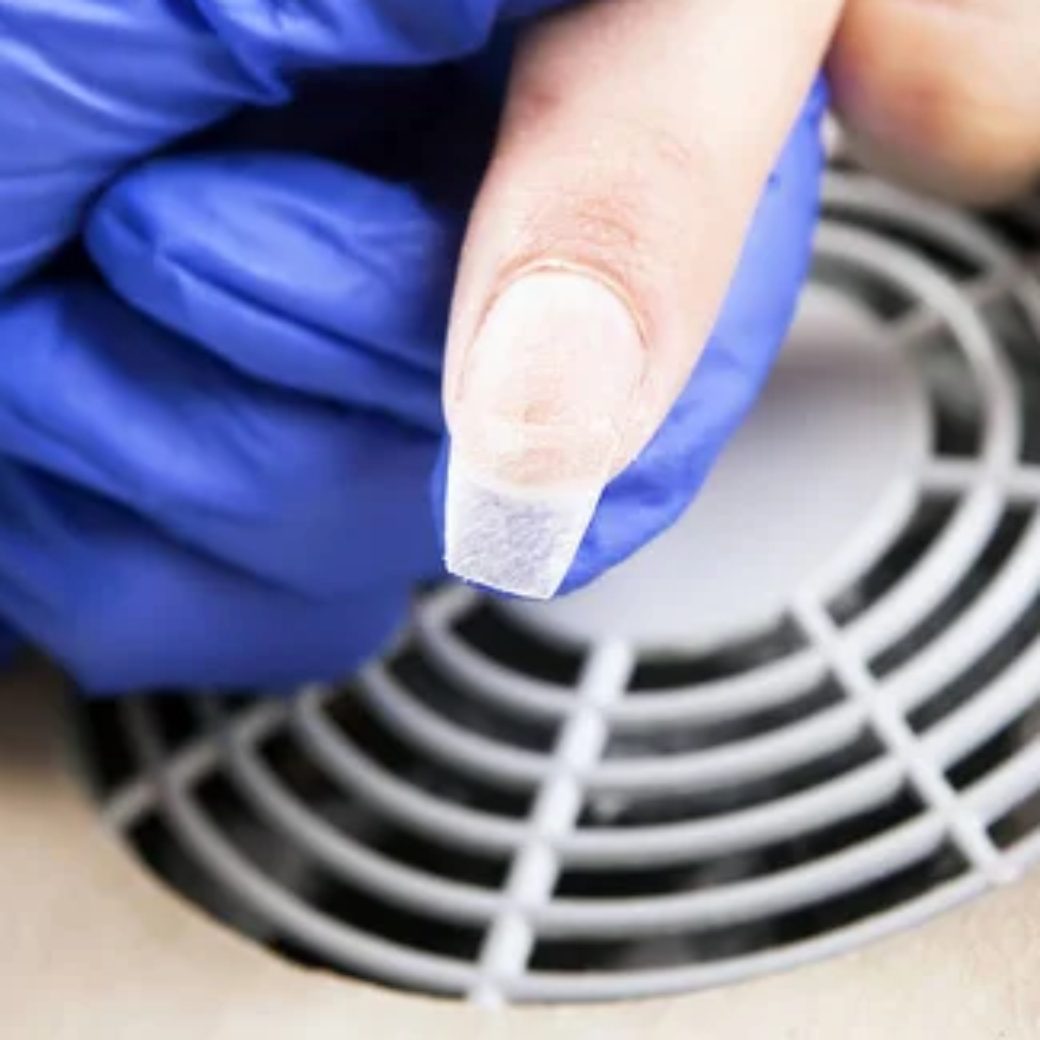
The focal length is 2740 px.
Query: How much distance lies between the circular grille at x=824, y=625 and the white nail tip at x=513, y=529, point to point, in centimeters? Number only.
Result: 5.5
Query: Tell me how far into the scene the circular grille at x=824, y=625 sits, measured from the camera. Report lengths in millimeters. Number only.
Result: 222
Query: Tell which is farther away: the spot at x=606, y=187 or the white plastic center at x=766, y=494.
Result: white plastic center at x=766, y=494
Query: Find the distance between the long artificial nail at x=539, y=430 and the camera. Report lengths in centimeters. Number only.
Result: 17.0
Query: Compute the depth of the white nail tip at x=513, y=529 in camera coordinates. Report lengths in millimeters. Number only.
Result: 173
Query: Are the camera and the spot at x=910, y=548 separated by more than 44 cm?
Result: no
